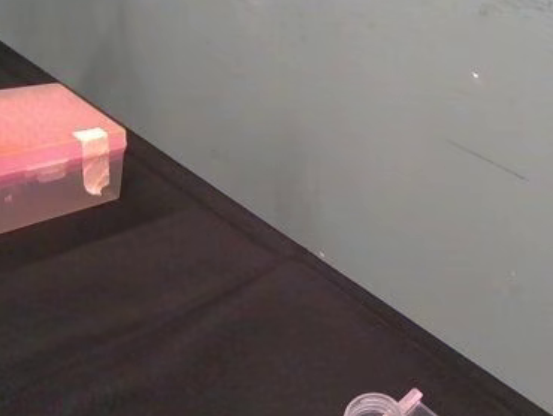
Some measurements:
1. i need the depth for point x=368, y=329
around 36.8 cm
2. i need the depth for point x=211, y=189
around 47.0 cm
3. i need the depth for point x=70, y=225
around 40.2 cm
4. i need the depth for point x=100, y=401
around 29.3 cm
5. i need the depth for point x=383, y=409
around 14.3 cm
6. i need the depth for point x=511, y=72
around 63.9 cm
